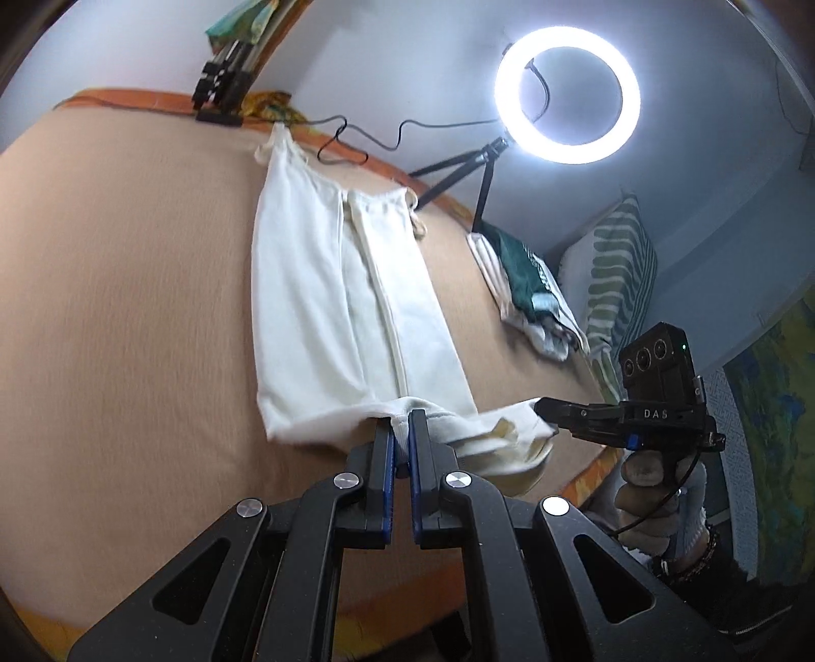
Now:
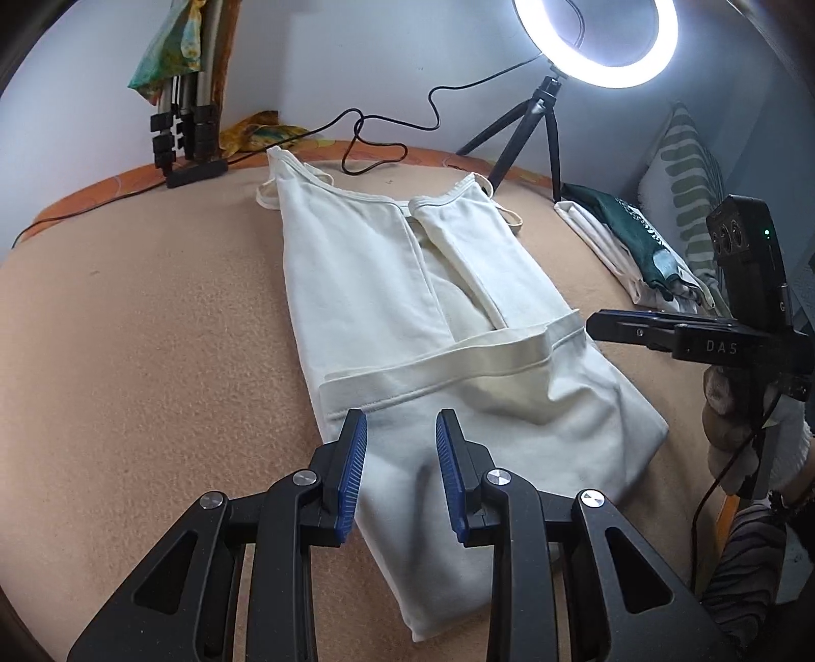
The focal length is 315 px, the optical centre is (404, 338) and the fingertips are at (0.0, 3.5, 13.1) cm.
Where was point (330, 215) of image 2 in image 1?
[297, 181]
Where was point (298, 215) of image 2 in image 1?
[278, 174]
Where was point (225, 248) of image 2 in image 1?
[220, 180]
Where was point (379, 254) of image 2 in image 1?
[317, 216]
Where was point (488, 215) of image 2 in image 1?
[400, 217]
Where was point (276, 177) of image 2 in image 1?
[273, 145]
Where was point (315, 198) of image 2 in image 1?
[292, 167]
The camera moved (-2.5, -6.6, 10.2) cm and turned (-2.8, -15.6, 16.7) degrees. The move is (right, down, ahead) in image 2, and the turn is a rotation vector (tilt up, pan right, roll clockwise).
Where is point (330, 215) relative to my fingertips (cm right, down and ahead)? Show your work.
Match in image 1: (297, 181)
Lens distortion: too large to triangulate
Depth by eye ≈ 21.9 cm
Right of the camera ≈ -5.6 cm
Down from the camera ≈ -9.2 cm
Offset = (right, down, depth) - fingertips = (-5.6, -9.2, 21.9) - (0.0, 3.5, 13.1) = (-5.6, -12.7, 8.8) cm
Would closing now pinch that exact spot? no
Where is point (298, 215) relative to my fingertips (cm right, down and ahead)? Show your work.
Match in image 1: (278, 174)
Lens distortion: too large to triangulate
Depth by eye ≈ 20.2 cm
Right of the camera ≈ -7.5 cm
Down from the camera ≈ -8.7 cm
Offset = (right, down, depth) - fingertips = (-7.5, -8.7, 20.2) - (0.0, 3.5, 13.1) = (-7.5, -12.2, 7.1) cm
Would closing now pinch that exact spot? no
